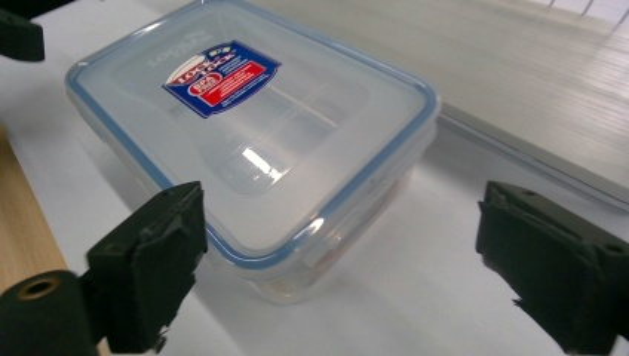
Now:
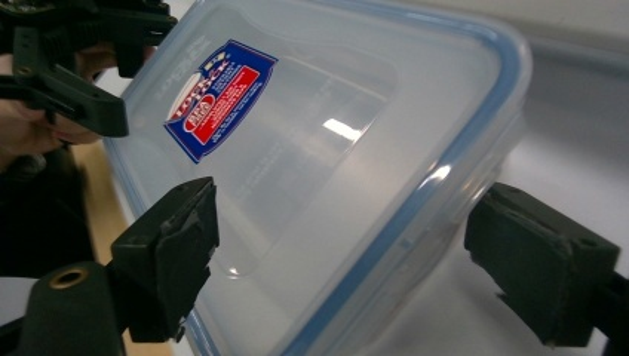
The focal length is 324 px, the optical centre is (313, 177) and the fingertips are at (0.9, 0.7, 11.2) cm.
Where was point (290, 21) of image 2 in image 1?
[286, 43]
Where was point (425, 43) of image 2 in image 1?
[382, 83]
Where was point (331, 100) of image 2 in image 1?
[321, 100]
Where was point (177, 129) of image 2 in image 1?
[180, 92]
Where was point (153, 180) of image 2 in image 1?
[144, 126]
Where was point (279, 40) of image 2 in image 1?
[280, 52]
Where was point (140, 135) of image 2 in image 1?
[124, 90]
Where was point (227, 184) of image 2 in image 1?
[240, 136]
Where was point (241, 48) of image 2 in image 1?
[246, 48]
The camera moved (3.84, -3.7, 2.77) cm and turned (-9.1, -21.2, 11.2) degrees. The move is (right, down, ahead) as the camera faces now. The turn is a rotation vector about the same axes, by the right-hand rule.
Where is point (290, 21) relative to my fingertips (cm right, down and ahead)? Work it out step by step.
Same point in image 1: (286, 43)
Lens distortion: small
Without the rotation = (286, 43) rotated by (9.1, 21.2, -11.2) degrees = (376, -30)
Shift in x = 376 - 290 = 86 px
Pixels from centre = 376 - 313 = 63 px
Depth = (focal length · move right - pixels from centre · move ahead) / shift = (324 · 3.84 - 63 · 2.77) / 86 = (1244.16 - 174.51) / 86 = 1069.65 / 86 = 12.4 cm
Right of the camera = (x - centre x) · depth / focal length = (290 - 313) · 12.4 / 324 = -0.9 cm
Down from the camera = (y - centre y) · depth / focal length = (21 - 177) · 12.4 / 324 = -6.0 cm
Offset = (right, down, depth) - fingertips = (-0.9, -6.0, 12.4) - (0.9, 0.7, 11.2) = (-1.8, -6.7, 1.2) cm
Is that point where the fingertips would close? no
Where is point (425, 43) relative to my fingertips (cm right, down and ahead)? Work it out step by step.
Same point in image 1: (382, 83)
Lens distortion: small
Without the rotation = (382, 83) rotated by (9.1, 21.2, -11.2) degrees = (503, -26)
Shift in x = 503 - 425 = 78 px
Pixels from centre = 503 - 313 = 190 px
Depth = (focal length · move right - pixels from centre · move ahead) / shift = (324 · 3.84 - 190 · 2.77) / 78 = (1244.16 - 526.3) / 78 = 717.86 / 78 = 9.2 cm
Right of the camera = (x - centre x) · depth / focal length = (425 - 313) · 9.2 / 324 = 3.2 cm
Down from the camera = (y - centre y) · depth / focal length = (43 - 177) · 9.2 / 324 = -3.8 cm
Offset = (right, down, depth) - fingertips = (3.2, -3.8, 9.2) - (0.9, 0.7, 11.2) = (2.3, -4.5, -2.0) cm
Is that point where the fingertips would close? no
